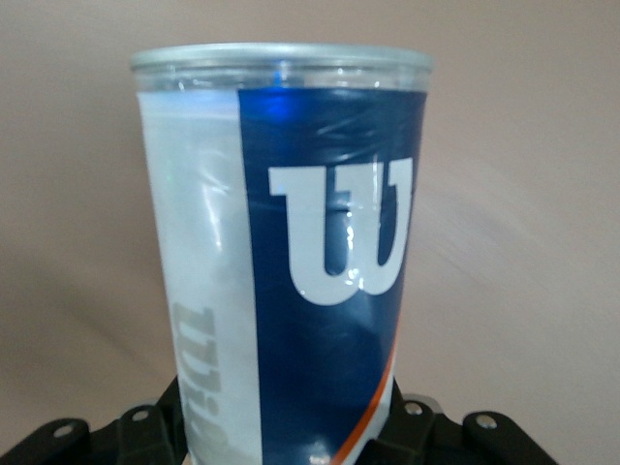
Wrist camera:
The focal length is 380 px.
**Question:** As viewed from the wrist camera, by how much is the can above or below the gripper's line?
[1] 88 millimeters up
[2] 88 millimeters down
**Answer:** [1] 88 millimeters up

